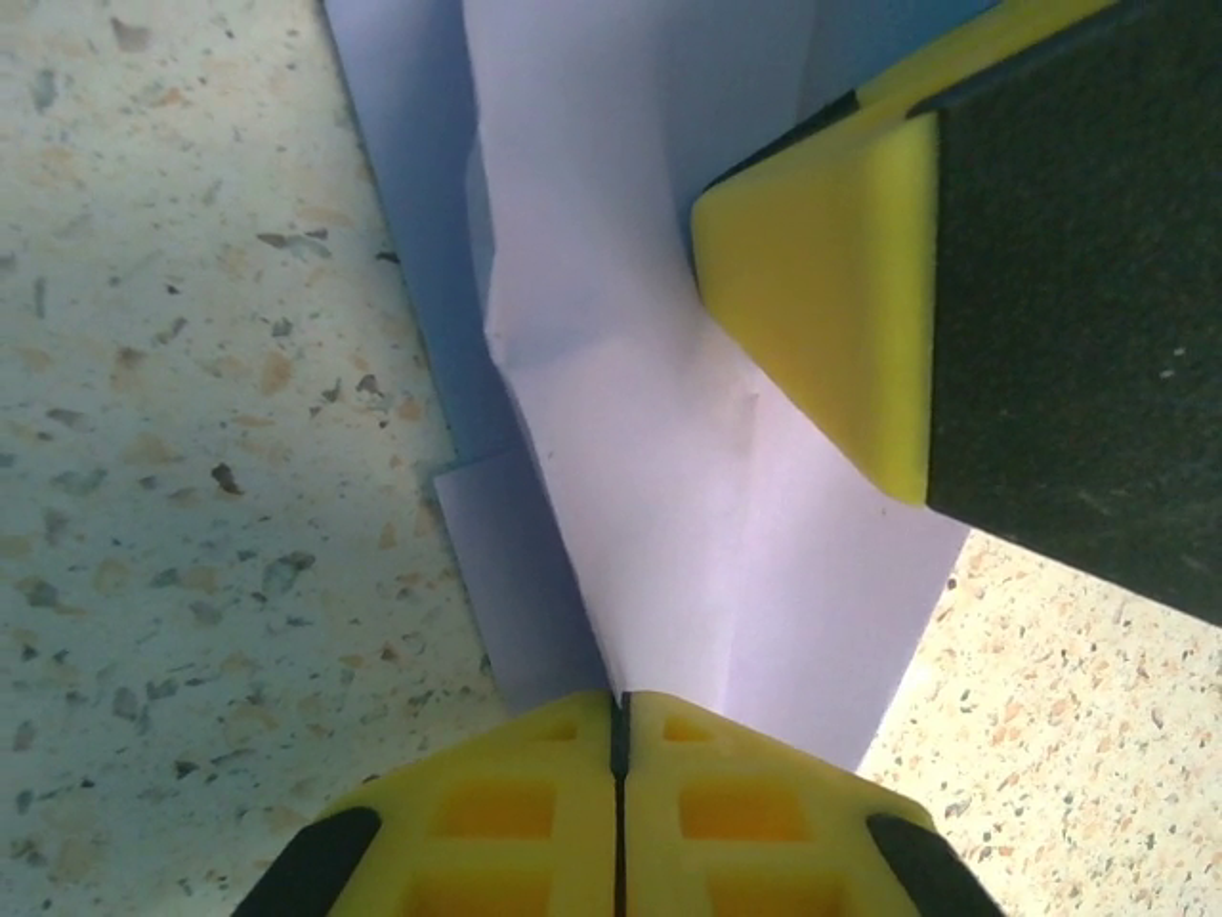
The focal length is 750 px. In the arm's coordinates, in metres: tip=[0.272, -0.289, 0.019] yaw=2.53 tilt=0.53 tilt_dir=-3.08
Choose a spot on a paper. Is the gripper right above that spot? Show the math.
Paper: at (728, 535)
Where the gripper would land: (597, 703)
Offset right in the image ≈ 0.019 m
Offset up in the image ≈ 0.021 m
Image right, in the arm's axes = (cos(yaw), sin(yaw)) = (cos(2.53), sin(2.53)) = (-0.819, 0.574)
Image up, in the arm's axes = (-sin(yaw), cos(yaw)) = (-0.574, -0.819)
Move = offset right × image right + offset up × image up = 0.019 × (-0.819, 0.574) + 0.021 × (-0.574, -0.819) = (-0.028, -0.006) m
Target = tip + move = (0.272, -0.289) + (-0.028, -0.006) = (0.244, -0.295) m
Length of the move = √((-0.028)² + (-0.006)²) = 0.029 m
Lined up (within 0.02 m)? 0.029 ≥ 0.02, so no
